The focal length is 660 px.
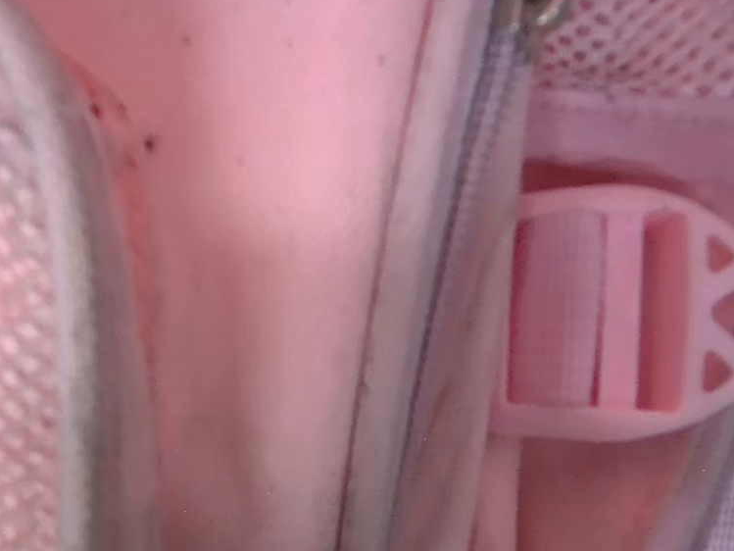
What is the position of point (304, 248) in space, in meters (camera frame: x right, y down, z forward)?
(-0.007, -0.002, 0.074)

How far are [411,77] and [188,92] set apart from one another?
0.024m

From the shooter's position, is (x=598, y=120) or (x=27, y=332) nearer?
(x=27, y=332)

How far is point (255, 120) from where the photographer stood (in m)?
0.076

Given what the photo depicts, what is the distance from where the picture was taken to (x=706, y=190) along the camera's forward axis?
0.093 metres

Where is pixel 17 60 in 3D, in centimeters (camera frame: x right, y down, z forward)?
(-2.9, -1.6, 5.6)

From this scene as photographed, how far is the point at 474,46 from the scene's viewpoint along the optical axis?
78mm

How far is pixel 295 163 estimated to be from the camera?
75mm

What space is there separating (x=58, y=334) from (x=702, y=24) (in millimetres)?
86

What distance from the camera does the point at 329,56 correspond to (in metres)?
0.076

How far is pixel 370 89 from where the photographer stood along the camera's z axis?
0.248ft

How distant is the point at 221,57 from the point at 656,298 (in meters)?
0.060

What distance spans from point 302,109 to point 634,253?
4.5 cm

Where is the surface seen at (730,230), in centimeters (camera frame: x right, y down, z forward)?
(4.4, -0.4, 8.8)

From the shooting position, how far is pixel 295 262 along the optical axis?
7.4 centimetres

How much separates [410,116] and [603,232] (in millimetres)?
31

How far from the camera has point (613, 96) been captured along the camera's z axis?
0.095 metres

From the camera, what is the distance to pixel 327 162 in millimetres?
75
